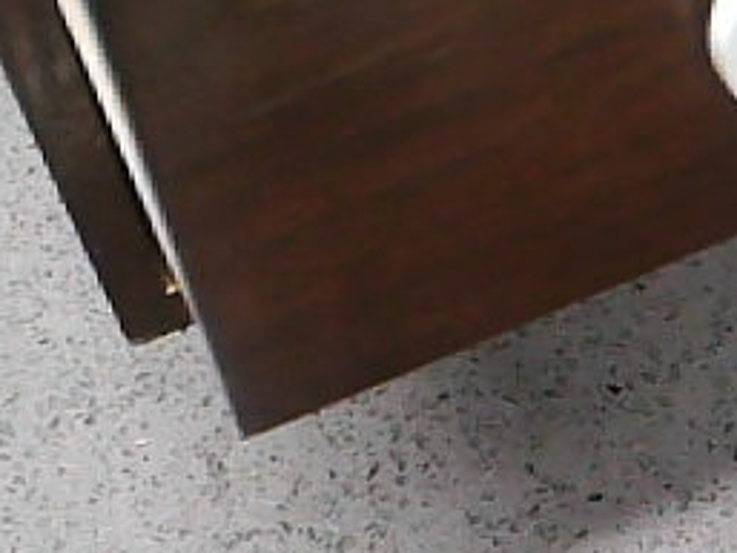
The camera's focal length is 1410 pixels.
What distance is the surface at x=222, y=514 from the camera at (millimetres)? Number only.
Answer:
288
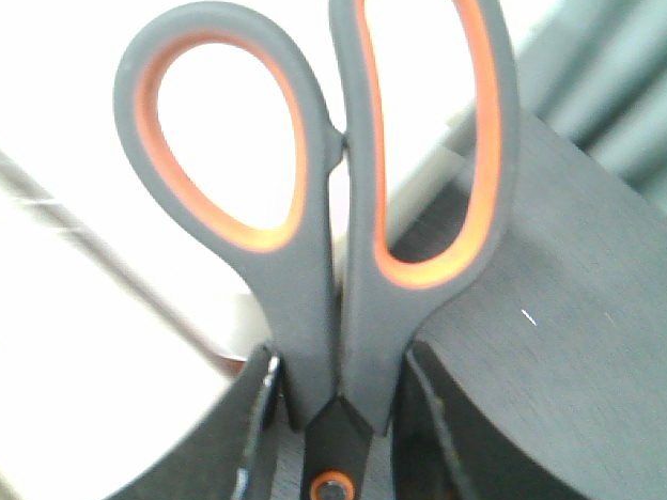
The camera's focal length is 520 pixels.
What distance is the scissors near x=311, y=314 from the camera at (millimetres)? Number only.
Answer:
102
